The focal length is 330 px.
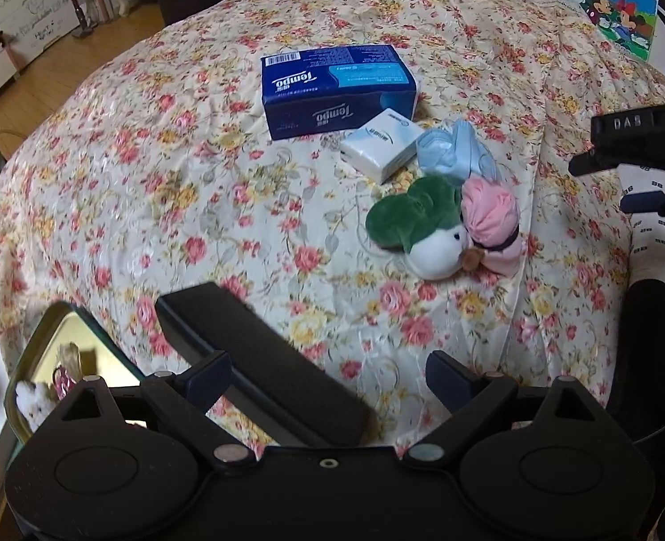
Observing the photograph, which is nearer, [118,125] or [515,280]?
[515,280]

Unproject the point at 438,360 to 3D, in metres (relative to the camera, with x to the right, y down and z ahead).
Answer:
(0.040, 0.034, 0.118)

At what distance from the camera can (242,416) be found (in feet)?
0.787

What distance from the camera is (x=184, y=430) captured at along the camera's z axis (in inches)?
2.42

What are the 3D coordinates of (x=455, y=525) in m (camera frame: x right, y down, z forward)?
(0.020, 0.042, 0.040)

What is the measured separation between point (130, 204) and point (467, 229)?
1.026 feet

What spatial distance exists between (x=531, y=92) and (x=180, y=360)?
584 mm

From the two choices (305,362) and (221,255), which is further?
(221,255)

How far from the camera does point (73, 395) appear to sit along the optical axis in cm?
6.5

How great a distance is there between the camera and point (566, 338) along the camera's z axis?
0.244 metres

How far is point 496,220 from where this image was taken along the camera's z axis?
0.211 meters

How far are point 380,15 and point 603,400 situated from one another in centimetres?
64.2

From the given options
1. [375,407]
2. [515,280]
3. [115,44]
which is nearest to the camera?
[375,407]

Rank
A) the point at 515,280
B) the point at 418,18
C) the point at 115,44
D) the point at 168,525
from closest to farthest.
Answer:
1. the point at 168,525
2. the point at 515,280
3. the point at 418,18
4. the point at 115,44

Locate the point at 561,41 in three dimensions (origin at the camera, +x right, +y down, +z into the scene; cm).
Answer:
(41.6, -42.0, 38.3)

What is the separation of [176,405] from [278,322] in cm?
18.4

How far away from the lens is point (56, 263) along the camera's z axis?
30.0 centimetres

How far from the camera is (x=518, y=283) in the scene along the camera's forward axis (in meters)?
0.255

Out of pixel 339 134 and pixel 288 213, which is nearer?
pixel 288 213

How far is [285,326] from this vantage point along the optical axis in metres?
0.252

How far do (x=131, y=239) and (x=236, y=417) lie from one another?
196 millimetres

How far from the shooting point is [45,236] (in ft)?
0.981

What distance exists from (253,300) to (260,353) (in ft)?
0.193
